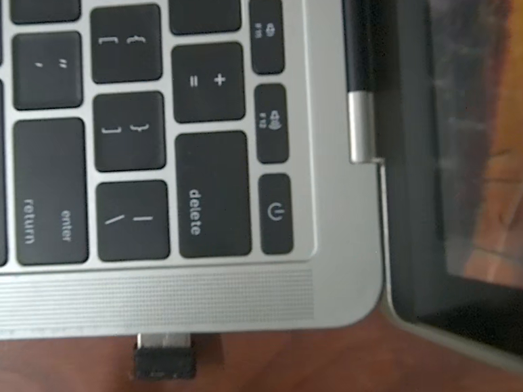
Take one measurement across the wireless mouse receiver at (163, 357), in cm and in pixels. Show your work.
Real size ≈ 1.5 cm
Endpoints: (134, 357), (195, 357)
Size in the image = 195 − 134 = 61 px
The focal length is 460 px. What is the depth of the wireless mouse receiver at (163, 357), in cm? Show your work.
Depth = focal length × real size ÷ size in the image = 460 × 1.5 ÷ 61 = 11.3 cm
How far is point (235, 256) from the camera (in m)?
0.11
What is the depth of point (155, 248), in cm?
10.7
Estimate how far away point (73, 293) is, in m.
0.11
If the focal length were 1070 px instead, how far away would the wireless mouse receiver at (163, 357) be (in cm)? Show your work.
Depth = focal length × real size ÷ size in the image = 1070 × 1.5 ÷ 61 = 26.3 cm
